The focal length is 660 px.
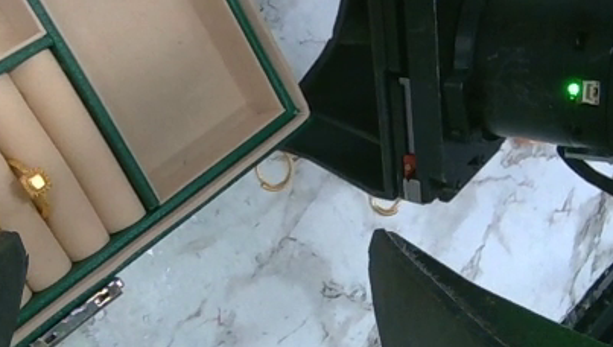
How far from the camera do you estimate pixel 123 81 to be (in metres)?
0.228

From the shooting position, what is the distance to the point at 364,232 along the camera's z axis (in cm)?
34.7

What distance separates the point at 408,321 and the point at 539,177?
0.340 m

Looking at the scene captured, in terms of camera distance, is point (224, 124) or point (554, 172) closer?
point (224, 124)

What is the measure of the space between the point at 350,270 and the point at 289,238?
0.042 m

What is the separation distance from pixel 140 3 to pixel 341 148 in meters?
0.098

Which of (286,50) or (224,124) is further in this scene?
(286,50)

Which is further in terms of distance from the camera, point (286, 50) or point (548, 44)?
point (286, 50)

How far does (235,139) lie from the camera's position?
24.2cm

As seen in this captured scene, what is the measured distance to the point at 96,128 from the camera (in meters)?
0.205

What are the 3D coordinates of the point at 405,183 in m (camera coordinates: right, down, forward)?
(0.034, 0.003, 0.238)

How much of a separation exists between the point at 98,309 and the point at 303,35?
6.42 inches

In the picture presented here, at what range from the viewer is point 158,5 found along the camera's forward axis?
0.777 feet

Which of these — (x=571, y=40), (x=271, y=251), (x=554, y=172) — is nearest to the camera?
(x=571, y=40)

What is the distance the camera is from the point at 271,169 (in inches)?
12.32

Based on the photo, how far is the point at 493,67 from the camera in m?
0.208

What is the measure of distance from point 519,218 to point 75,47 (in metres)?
0.301

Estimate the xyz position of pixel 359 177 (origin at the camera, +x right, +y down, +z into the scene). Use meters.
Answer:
(0.020, 0.001, 0.265)

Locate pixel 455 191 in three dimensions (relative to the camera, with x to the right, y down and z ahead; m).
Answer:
(0.051, 0.006, 0.236)

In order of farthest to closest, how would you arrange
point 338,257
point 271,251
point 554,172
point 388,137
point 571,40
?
point 554,172
point 338,257
point 271,251
point 388,137
point 571,40

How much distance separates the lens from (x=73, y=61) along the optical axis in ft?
0.652

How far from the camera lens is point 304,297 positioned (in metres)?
0.323

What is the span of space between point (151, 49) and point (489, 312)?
0.171 meters
